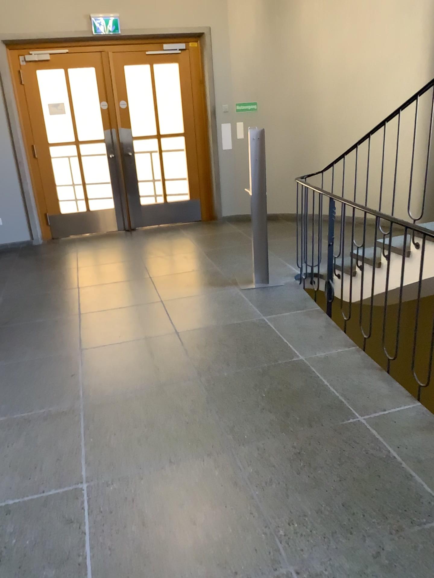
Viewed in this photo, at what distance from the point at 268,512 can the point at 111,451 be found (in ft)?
2.73

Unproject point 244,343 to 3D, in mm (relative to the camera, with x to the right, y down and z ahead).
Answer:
(194, 418, 3338)

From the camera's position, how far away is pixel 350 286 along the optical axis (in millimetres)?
3344

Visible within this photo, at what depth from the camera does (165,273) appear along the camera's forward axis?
15.9 ft

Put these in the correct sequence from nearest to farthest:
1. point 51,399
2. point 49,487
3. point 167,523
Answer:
point 167,523 < point 49,487 < point 51,399

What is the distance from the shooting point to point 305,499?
199 centimetres

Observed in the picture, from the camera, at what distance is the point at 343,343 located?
127 inches

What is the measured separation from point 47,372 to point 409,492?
2186 mm

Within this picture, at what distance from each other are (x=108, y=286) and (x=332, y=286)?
2122mm

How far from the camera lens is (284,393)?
107 inches

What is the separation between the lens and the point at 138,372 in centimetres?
305

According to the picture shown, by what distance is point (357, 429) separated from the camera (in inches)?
94.2

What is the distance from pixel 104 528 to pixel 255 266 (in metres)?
2.77

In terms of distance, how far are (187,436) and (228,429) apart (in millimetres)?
209

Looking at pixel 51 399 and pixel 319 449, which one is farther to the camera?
pixel 51 399

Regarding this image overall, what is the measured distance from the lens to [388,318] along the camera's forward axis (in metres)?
2.83

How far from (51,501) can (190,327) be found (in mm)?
1746

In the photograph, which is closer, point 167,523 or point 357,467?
point 167,523

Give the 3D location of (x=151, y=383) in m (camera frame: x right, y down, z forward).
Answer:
(-0.39, 0.61, 2.91)

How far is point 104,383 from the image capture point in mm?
2934

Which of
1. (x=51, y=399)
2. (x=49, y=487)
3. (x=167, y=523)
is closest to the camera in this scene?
(x=167, y=523)

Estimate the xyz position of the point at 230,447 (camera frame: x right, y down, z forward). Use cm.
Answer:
(7, 79, 233)

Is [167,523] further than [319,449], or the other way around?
[319,449]
